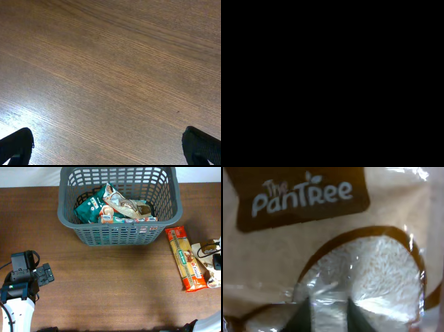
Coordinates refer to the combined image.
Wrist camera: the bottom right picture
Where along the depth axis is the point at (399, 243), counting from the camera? 0.105 metres
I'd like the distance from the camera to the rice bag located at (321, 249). 0.101 metres
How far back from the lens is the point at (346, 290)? 0.107 metres
